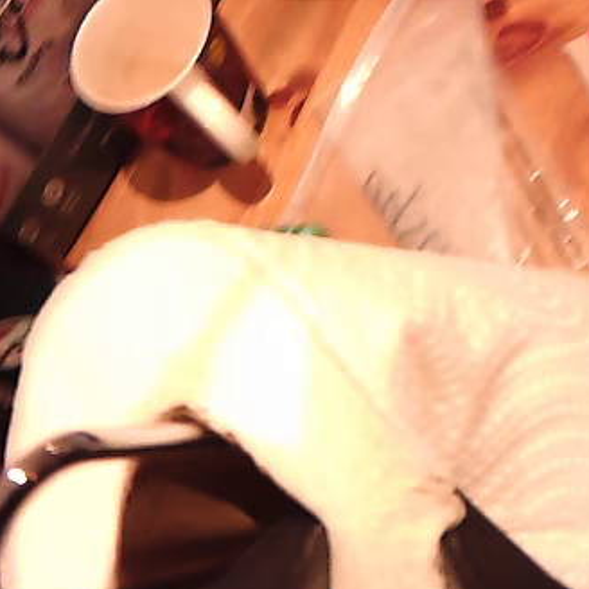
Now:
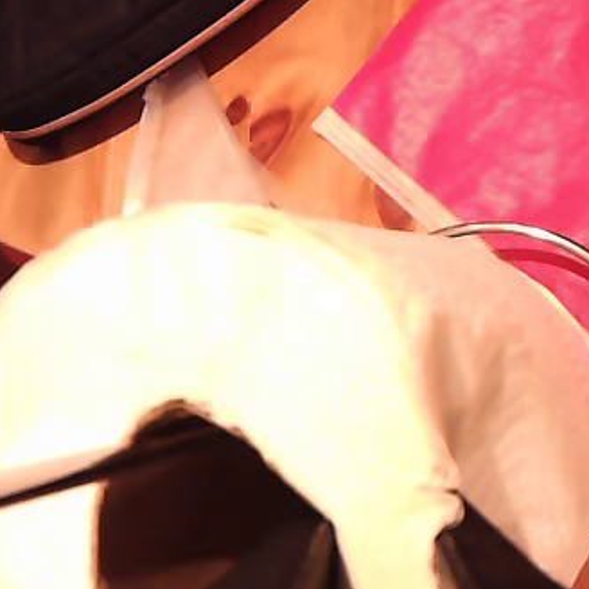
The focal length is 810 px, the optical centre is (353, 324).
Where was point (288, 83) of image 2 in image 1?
[551, 2]
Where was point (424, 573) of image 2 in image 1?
moved
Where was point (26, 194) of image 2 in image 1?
[264, 13]
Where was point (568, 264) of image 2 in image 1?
out of view
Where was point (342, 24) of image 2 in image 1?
out of view
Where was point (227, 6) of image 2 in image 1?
out of view
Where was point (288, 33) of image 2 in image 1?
out of view
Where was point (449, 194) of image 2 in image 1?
out of view
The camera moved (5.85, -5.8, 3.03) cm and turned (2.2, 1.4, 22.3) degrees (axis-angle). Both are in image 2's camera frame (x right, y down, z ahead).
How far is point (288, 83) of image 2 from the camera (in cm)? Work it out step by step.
In image 1: (551, 2)
Lens distortion: small
With the camera's turn undone = (551, 2) rotated by (-2.2, -1.4, -22.3) degrees = (400, -8)
Shift in x = 400 − 288 = 112 px
Pixels from centre = 400 − 353 = 47 px
Depth = (focal length × move right − pixels from centre × move ahead) / shift = (810 × 5.85 − 47 × 3.03) / 112 = (4738.5 − 142.41) / 112 = 4596.09 / 112 = 41.0 cm
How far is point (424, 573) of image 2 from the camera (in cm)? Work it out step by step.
In image 1: it moved, so can't triangulate
Depth ≈ 10.3 cm
